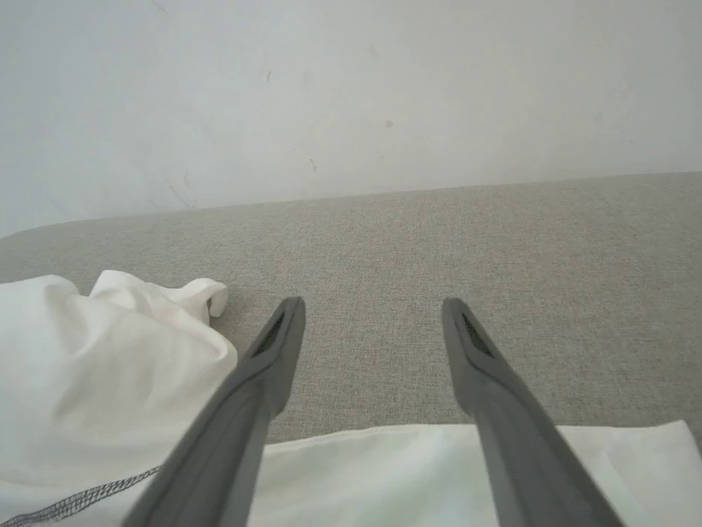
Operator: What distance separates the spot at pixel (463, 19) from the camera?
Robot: The camera sees the spot at pixel (463, 19) at a depth of 392mm.
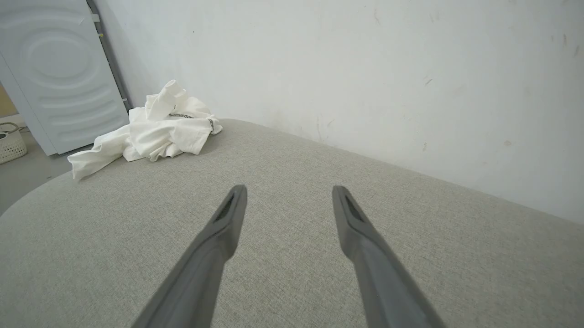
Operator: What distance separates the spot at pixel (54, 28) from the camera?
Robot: The camera sees the spot at pixel (54, 28) at a depth of 1066mm.
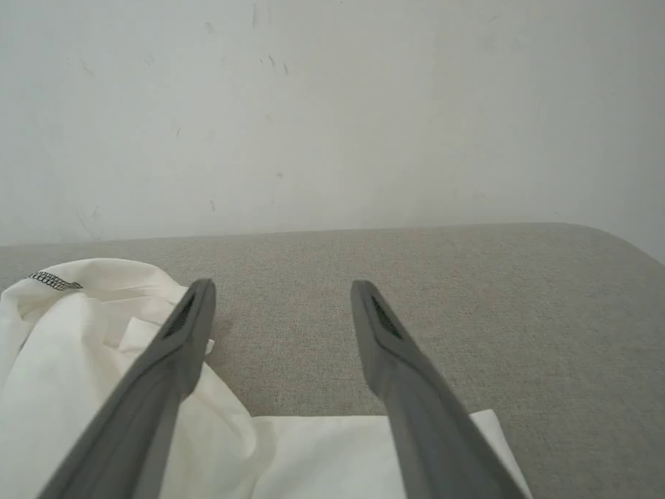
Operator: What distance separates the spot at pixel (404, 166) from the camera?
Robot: The camera sees the spot at pixel (404, 166) at a depth of 560mm.
